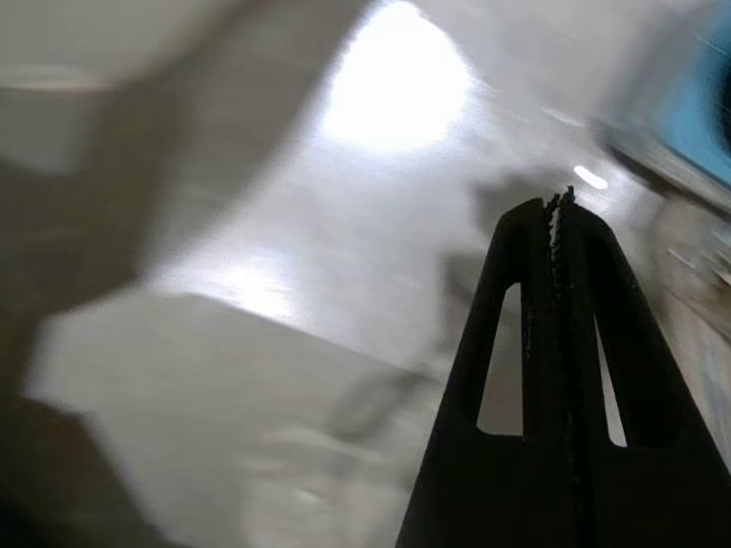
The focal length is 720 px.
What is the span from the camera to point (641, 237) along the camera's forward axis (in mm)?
462

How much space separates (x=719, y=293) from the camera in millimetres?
410

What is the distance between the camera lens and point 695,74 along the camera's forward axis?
32.3cm

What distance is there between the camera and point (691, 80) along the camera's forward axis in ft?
1.059

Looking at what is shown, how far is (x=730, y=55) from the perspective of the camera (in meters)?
0.318
